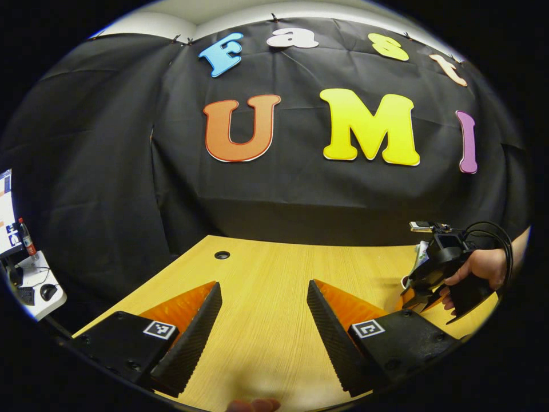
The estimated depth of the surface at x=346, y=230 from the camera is 57.5 centimeters.
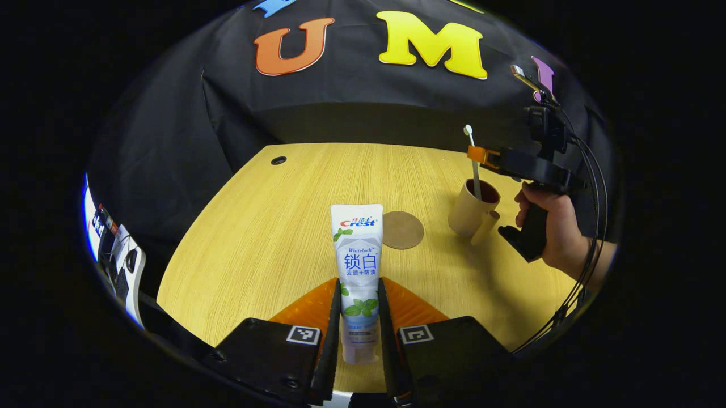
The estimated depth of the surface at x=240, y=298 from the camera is 19.0 centimeters.
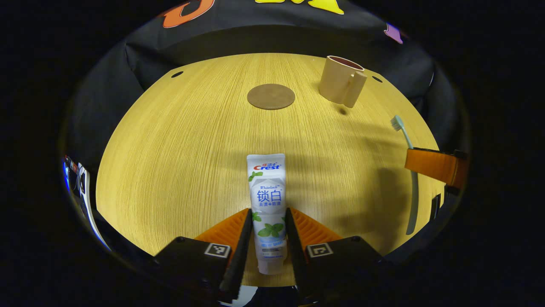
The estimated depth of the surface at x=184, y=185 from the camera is 13.6 centimeters.
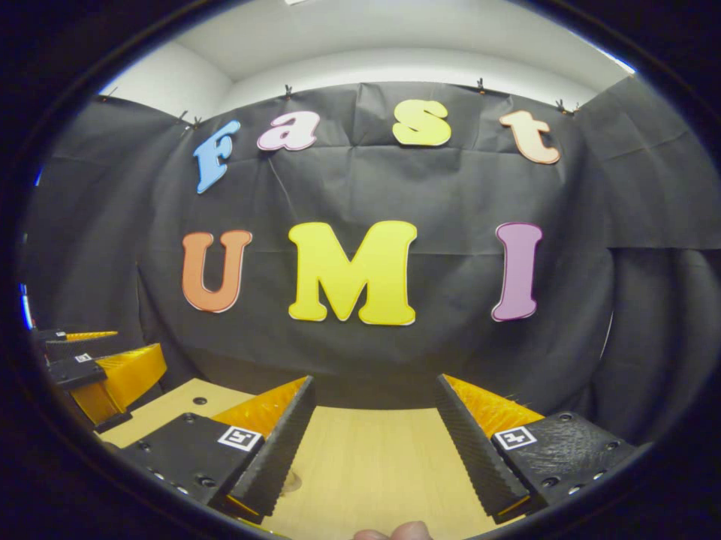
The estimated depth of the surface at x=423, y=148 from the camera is 55.1 centimeters.
